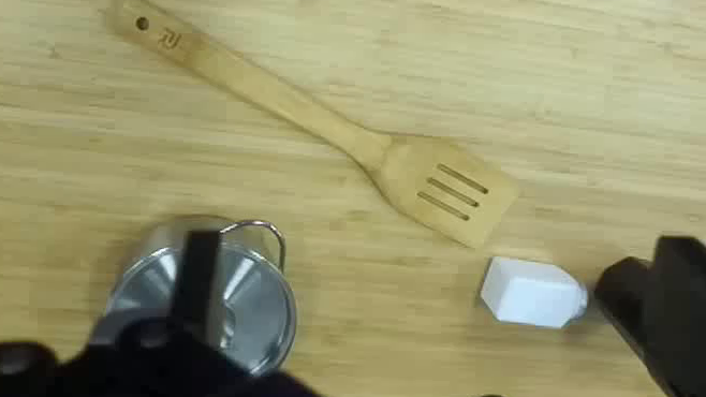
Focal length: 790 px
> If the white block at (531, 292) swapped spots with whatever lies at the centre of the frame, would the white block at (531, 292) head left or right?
Left.
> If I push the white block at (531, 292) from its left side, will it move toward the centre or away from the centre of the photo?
Away from the centre.
